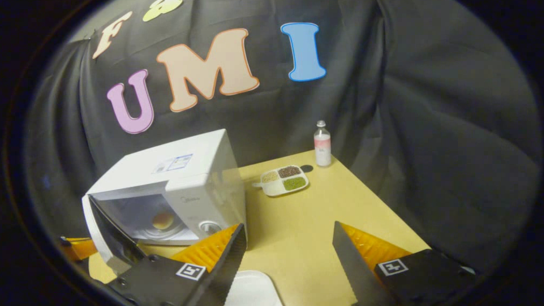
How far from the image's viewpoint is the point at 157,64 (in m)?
0.486

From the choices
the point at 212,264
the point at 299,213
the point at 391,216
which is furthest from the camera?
the point at 299,213

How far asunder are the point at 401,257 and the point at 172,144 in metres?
0.537

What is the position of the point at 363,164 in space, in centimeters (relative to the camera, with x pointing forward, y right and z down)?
(79.0, 46.8, 6.8)

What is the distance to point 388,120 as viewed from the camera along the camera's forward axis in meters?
0.670

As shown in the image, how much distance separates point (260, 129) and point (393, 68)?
0.691m

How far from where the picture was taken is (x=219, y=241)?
0.355ft

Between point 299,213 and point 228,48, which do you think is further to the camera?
point 228,48

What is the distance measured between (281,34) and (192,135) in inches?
22.91

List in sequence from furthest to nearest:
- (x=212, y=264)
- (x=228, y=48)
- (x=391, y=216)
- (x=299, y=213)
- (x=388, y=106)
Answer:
1. (x=388, y=106)
2. (x=228, y=48)
3. (x=299, y=213)
4. (x=391, y=216)
5. (x=212, y=264)

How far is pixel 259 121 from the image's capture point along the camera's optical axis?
67.3cm

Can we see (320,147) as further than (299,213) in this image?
Yes

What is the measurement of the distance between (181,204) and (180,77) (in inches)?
21.63

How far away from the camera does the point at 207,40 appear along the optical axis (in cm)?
48.5

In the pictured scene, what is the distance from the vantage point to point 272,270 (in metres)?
0.287

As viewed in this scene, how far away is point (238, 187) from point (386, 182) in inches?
30.96

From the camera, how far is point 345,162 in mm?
792

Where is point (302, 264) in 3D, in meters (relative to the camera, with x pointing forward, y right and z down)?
(0.286, 0.058, 0.267)

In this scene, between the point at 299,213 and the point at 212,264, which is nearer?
the point at 212,264

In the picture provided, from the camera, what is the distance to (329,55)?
569 mm

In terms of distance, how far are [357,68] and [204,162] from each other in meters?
0.721

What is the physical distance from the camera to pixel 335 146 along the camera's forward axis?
0.745 metres

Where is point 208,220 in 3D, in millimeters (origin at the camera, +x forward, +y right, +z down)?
(275, -118, 138)
